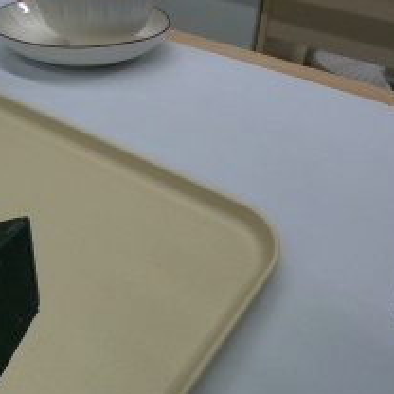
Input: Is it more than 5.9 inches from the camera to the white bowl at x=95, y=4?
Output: Yes
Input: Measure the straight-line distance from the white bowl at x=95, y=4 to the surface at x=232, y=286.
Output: 27.4 centimetres
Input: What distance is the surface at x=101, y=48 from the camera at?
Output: 35.5 centimetres
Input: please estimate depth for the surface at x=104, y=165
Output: 26.5 centimetres
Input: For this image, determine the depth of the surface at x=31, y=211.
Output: 22.8 centimetres
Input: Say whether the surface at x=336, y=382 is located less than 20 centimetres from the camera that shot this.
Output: Yes
